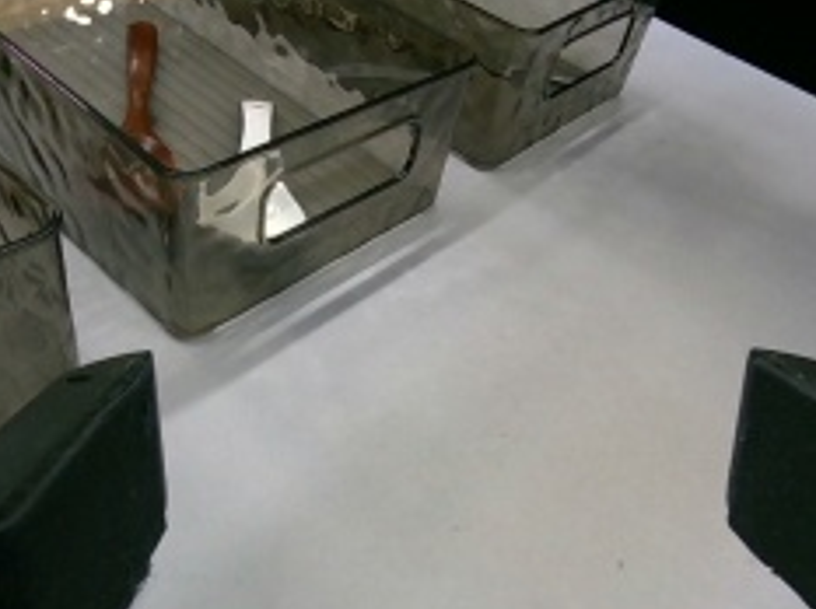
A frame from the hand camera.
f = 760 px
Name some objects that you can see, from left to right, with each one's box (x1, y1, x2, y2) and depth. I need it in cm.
brown wooden stick: [123, 21, 179, 214]; 40.6 cm
white plastic utensil: [200, 98, 305, 242]; 26.0 cm

